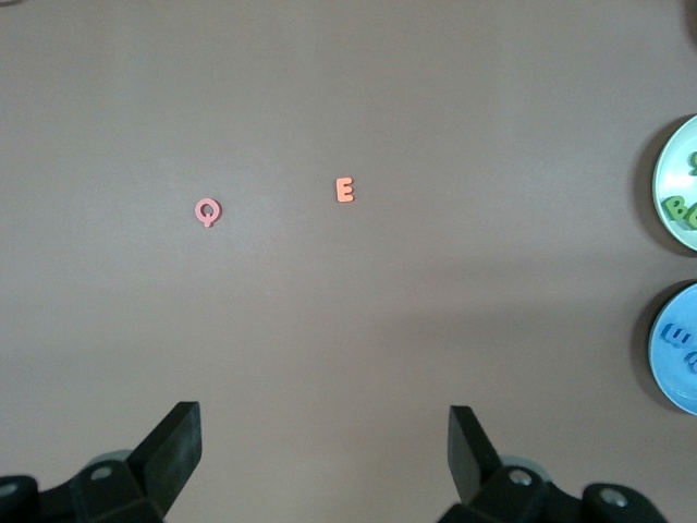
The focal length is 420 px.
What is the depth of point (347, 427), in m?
0.602
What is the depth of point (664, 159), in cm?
56.7
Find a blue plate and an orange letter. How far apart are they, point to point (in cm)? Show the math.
Blue plate: at (673, 335), depth ≈ 58.0 cm
Orange letter: at (344, 190), depth ≈ 57.6 cm
Gap across the image ≈ 49.8 cm
Depth gap = 58.0 - 57.6 = 0.4 cm
Distance = √(gap across the image² + depth gap²) = √(49.8² + 0.4²) = 49.8 cm
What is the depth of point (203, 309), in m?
0.588
